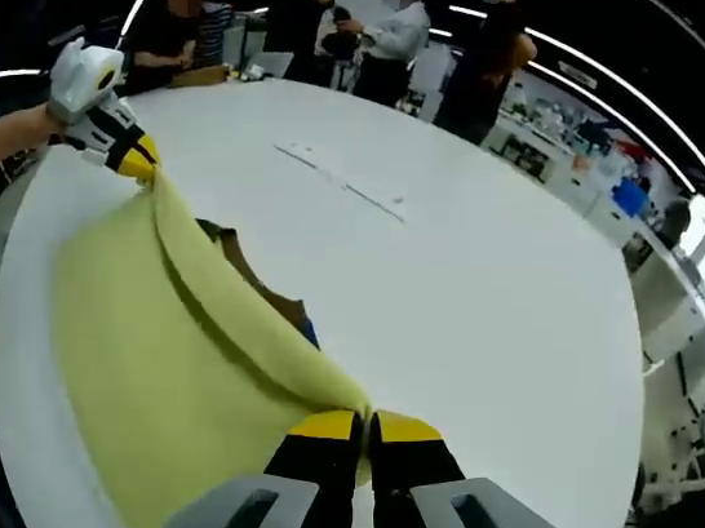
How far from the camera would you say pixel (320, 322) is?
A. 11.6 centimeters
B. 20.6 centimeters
B
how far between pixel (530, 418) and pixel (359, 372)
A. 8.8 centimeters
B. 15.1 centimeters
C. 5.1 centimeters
B
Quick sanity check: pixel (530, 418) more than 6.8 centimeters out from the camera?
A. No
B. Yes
B
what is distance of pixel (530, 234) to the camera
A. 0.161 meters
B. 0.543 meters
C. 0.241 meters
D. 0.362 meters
D
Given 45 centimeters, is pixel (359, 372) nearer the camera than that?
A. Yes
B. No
A
